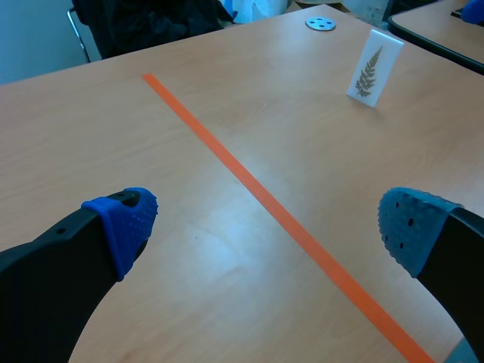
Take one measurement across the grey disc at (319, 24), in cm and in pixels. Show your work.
True size ≈ 7.5 cm
Opposite edges: (305, 24), (335, 24)
Size in pixels = 335 - 305 = 30 px
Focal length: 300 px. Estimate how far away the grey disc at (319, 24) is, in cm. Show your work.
Depth = focal length * true size / size in pixels = 300 * 7.5 / 30 = 75.0 cm
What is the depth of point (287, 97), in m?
0.53
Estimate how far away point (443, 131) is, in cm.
48.9
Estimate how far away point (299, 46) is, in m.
0.65
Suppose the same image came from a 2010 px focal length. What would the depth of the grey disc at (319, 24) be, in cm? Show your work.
Depth = focal length * true size / size in pixels = 2010 * 7.5 / 30 = 502.5 cm
